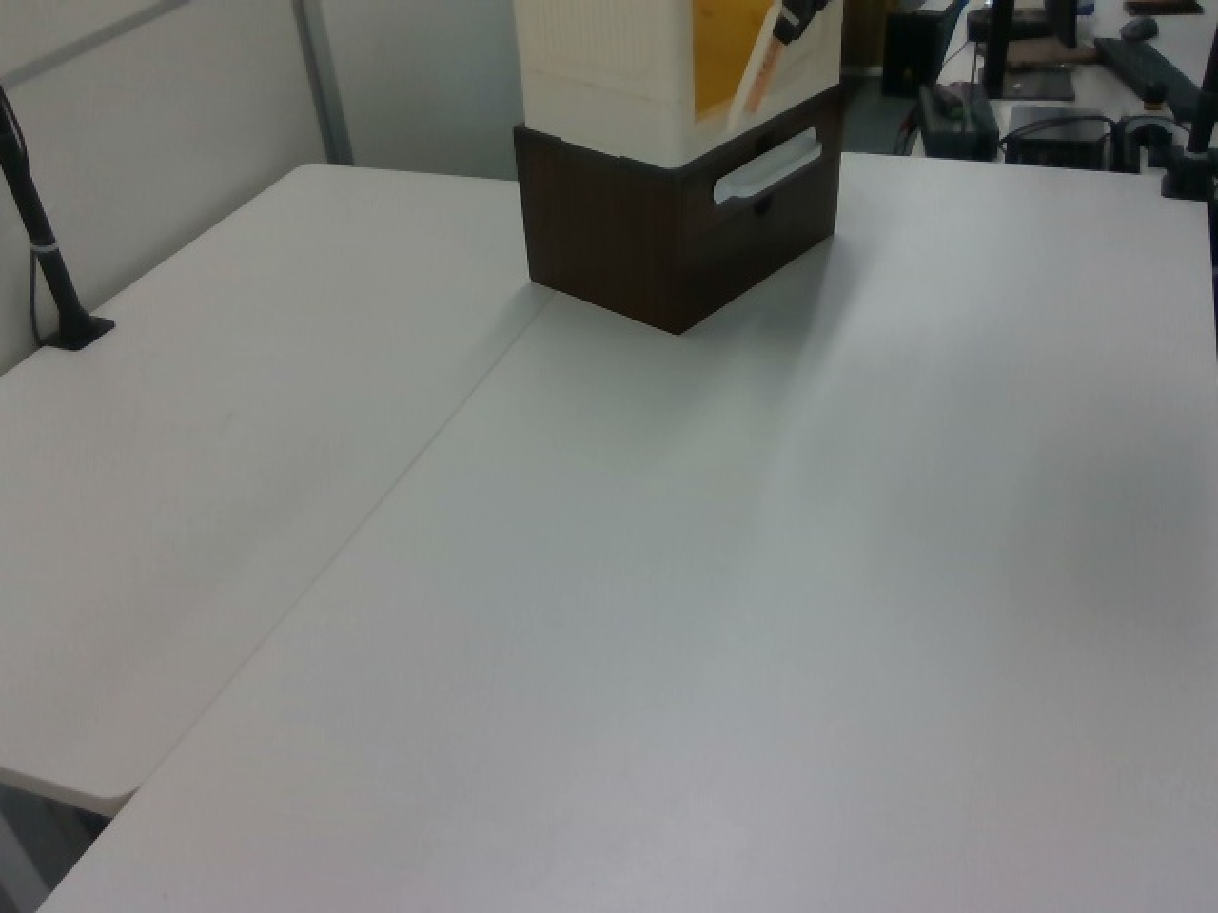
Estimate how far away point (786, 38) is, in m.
1.197
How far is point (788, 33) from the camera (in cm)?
118.7
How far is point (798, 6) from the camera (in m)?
1.149
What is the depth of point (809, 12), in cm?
116.2
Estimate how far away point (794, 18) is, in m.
1.174
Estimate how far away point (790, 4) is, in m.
1.150
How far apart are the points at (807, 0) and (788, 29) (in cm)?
6.5
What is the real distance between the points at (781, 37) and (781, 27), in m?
0.010
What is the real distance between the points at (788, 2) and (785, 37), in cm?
4.6
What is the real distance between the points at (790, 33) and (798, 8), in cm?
4.5
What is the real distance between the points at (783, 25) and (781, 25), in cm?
0.2
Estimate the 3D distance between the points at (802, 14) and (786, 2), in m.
0.020
